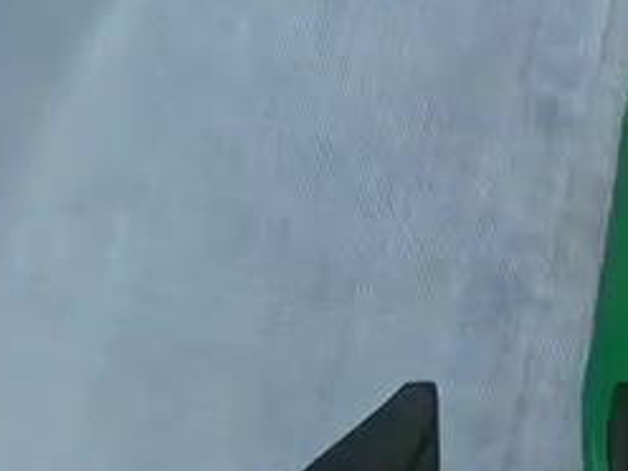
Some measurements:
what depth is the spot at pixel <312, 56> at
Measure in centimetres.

about 17.7 cm

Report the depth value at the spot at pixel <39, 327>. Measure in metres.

about 0.189 m

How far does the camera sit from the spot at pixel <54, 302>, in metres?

about 0.189 m

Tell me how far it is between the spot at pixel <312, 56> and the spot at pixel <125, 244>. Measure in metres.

about 0.057 m

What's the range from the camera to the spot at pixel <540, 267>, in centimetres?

about 16.7 cm

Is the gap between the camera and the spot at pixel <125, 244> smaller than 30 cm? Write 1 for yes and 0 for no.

1

